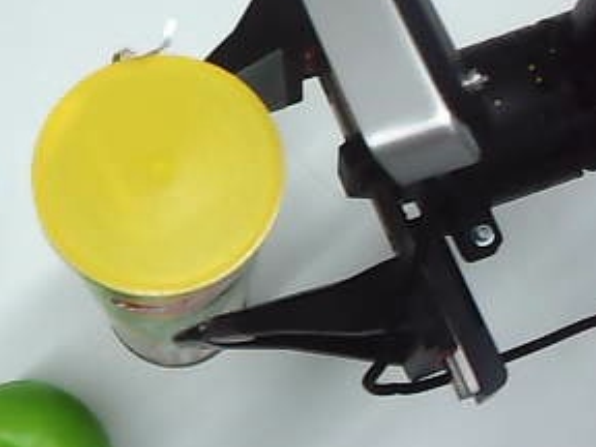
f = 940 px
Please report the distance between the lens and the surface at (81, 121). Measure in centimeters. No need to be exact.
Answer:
27
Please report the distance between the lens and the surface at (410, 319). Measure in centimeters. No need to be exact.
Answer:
29
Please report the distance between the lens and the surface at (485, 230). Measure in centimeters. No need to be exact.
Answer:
31
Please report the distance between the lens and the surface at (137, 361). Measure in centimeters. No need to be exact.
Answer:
45
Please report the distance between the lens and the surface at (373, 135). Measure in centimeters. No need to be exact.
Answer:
24
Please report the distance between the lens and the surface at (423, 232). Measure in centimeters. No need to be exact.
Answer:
30
